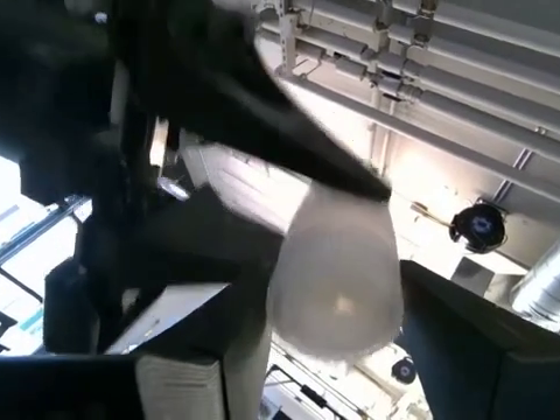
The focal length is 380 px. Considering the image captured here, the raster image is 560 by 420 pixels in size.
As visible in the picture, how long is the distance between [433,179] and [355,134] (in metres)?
0.642

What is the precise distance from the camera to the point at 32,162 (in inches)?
6.06

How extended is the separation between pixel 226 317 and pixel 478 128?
6.698 ft

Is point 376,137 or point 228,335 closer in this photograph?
point 228,335

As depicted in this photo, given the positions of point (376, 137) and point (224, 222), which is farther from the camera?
point (376, 137)

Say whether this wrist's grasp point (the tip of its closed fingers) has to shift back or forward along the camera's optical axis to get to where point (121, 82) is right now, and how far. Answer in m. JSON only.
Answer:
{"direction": "forward", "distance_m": 0.027}

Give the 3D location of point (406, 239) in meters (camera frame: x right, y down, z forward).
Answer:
(1.124, 0.263, 3.285)

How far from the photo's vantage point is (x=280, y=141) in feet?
0.392

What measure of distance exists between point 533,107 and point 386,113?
0.773 metres

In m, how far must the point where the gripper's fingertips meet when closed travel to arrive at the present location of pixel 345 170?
0.032

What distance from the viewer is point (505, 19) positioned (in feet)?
4.540

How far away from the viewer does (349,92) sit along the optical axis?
89.88 inches

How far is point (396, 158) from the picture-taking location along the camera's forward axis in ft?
8.775

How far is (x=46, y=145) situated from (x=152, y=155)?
40 mm

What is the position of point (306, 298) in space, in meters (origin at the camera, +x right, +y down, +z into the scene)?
(0.006, 0.021, 0.091)

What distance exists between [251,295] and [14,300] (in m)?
4.721

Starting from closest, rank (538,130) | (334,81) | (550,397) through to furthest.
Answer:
(550,397), (538,130), (334,81)

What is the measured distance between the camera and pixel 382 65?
186.0 cm

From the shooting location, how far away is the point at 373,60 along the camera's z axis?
1878mm

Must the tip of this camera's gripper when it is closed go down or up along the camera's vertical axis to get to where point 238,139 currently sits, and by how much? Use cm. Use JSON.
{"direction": "up", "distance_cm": 4.1}

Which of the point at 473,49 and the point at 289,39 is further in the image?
the point at 289,39

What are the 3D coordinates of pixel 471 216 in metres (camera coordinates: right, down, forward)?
(1.261, 0.042, 2.400)

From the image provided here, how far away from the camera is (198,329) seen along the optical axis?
2.63 inches

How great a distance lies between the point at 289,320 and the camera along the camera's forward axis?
91mm

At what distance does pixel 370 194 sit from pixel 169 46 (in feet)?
0.258

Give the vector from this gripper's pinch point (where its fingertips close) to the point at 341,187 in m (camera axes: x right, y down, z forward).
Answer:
(0.002, -0.025, 0.009)

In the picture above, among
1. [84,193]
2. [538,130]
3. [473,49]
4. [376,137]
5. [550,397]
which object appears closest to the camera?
[550,397]
